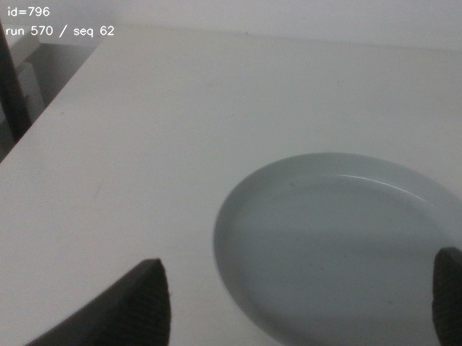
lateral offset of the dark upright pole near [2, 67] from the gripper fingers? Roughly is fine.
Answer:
left by 25 centimetres
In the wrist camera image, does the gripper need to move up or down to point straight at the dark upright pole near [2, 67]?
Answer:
up
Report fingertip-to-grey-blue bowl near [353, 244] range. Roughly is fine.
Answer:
18 centimetres
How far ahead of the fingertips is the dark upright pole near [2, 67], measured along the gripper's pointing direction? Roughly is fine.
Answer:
28 centimetres
